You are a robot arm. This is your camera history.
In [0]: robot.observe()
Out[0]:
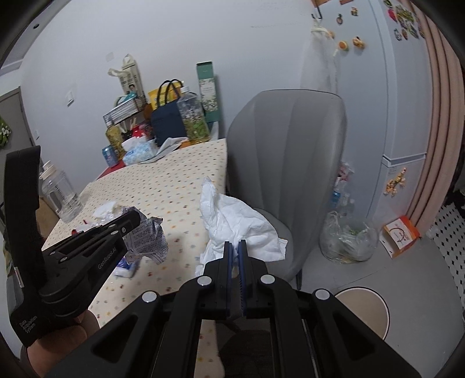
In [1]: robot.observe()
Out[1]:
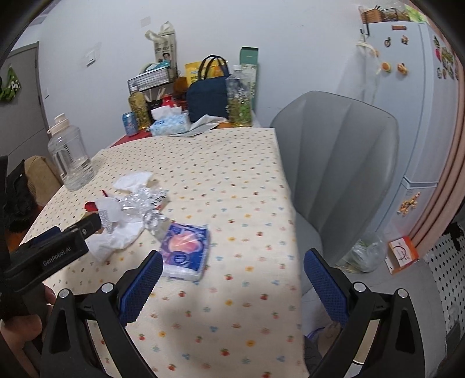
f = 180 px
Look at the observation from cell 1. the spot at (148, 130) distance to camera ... 0.718 metres
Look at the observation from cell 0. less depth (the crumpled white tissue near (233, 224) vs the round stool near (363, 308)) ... the crumpled white tissue
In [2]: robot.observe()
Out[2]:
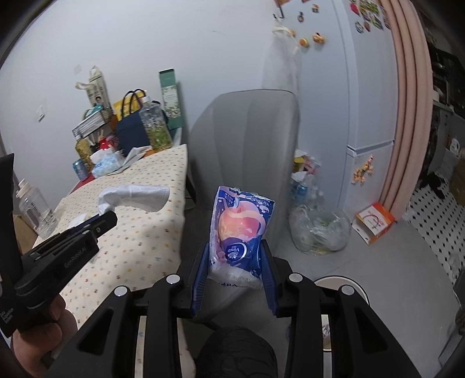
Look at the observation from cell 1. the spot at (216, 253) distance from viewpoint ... 0.216 metres
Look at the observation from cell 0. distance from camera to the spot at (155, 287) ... 0.215 metres
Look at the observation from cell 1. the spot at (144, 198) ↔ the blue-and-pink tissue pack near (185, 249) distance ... 0.125 metres
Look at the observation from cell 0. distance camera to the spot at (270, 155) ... 0.595 metres
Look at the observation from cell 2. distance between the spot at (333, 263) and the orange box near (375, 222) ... 0.397 metres
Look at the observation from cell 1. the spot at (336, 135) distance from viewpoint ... 0.476 metres
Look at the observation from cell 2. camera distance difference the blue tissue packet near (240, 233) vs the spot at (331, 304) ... 0.060 metres
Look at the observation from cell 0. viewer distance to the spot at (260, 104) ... 0.575 metres
